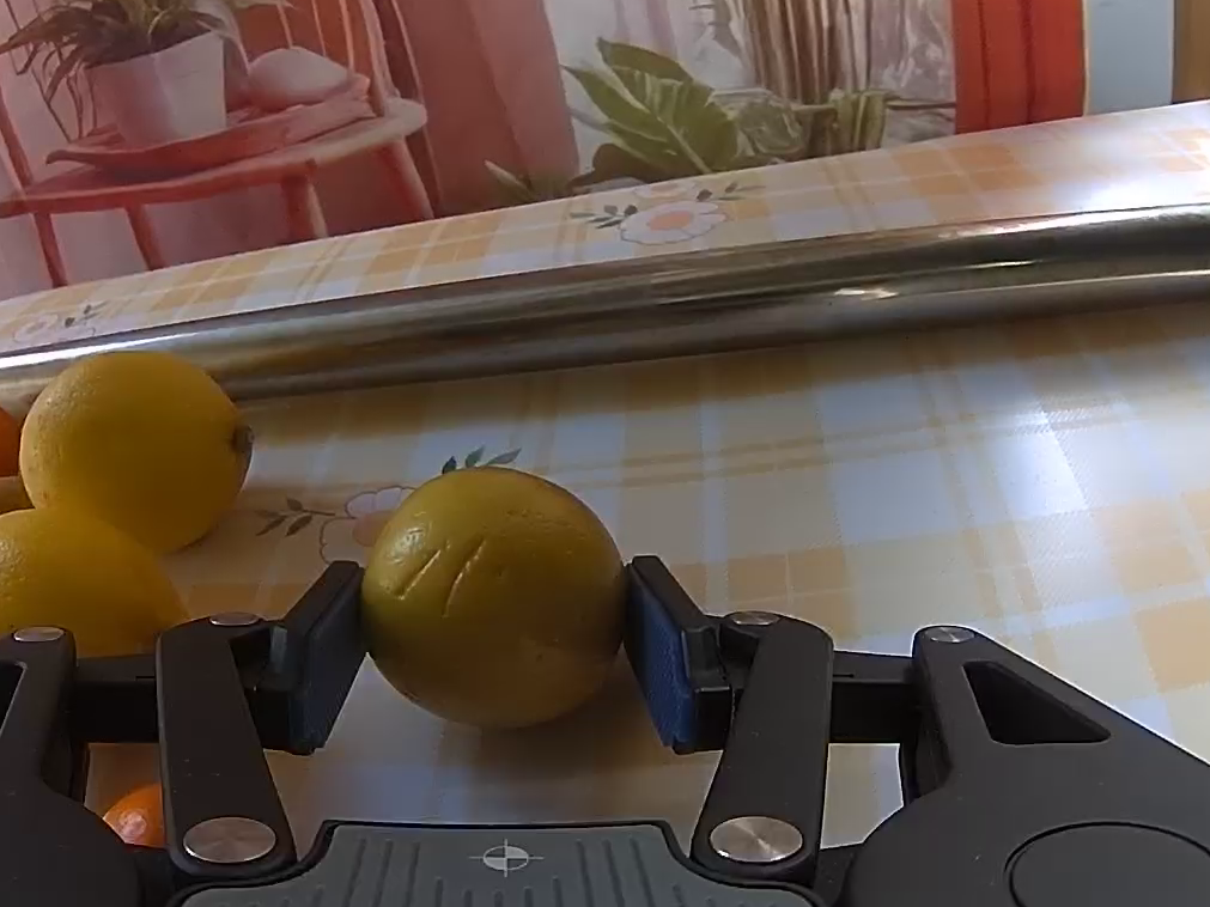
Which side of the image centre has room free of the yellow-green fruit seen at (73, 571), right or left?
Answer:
right
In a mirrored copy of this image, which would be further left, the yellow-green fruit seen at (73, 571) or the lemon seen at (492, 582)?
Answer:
the lemon
